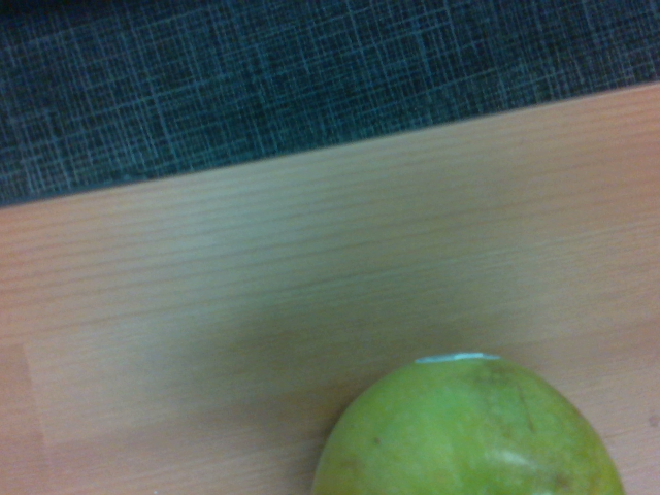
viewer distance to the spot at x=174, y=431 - 16 centimeters
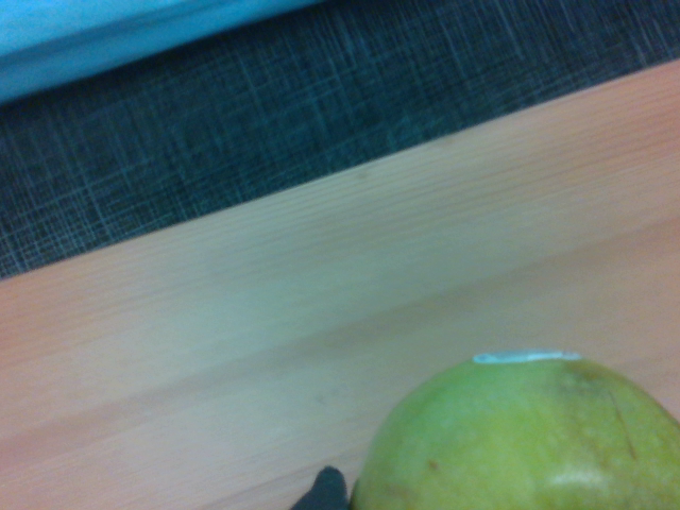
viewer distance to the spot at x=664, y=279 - 29 centimeters
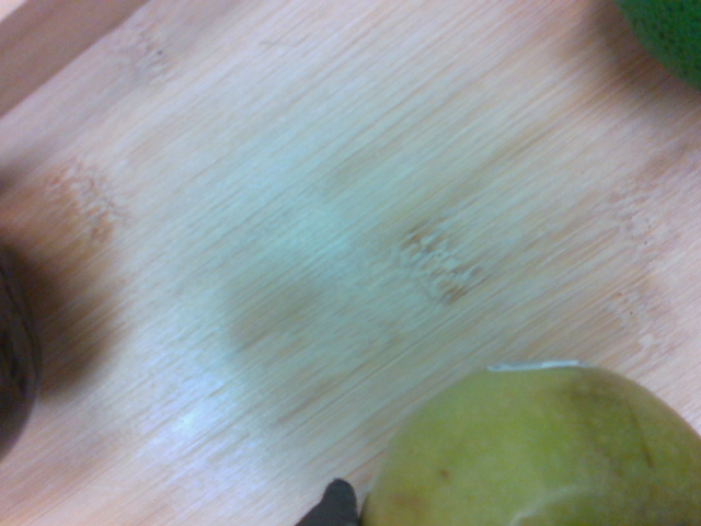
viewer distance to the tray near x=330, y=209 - 15 centimeters
